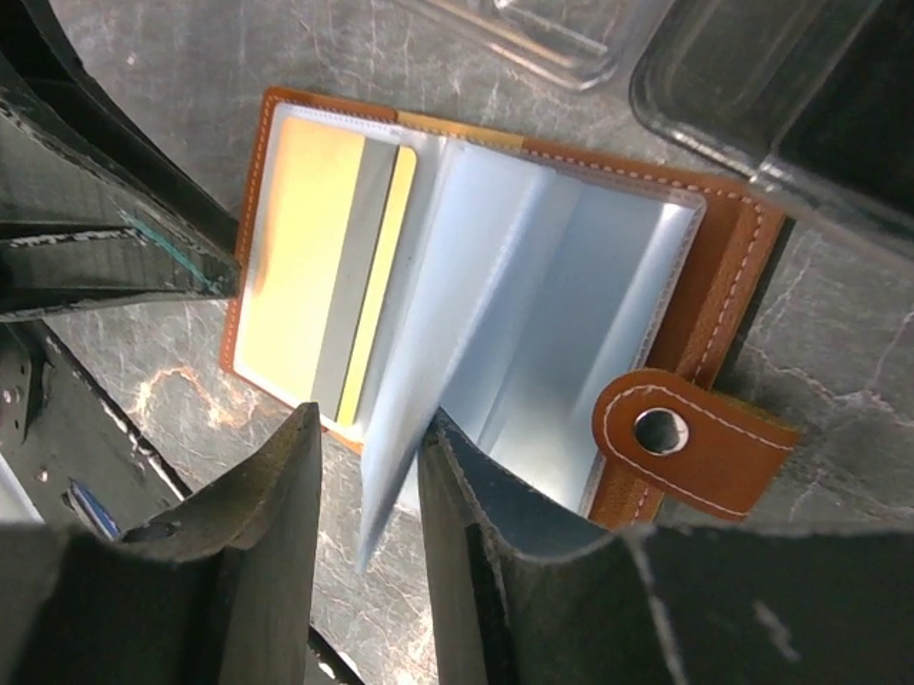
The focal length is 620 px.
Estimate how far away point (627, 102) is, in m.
0.14
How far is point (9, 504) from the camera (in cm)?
42.3
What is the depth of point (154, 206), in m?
0.18
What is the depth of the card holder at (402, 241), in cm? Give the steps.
True span: about 7.5 cm
Opposite edges: (489, 437), (550, 143)
Apparent span = sqrt((550 - 489)^2 + (437 - 143)^2) = 300 px
Depth = focal length * true span / apparent span = 620 * 7.5 / 300 = 15.5 cm
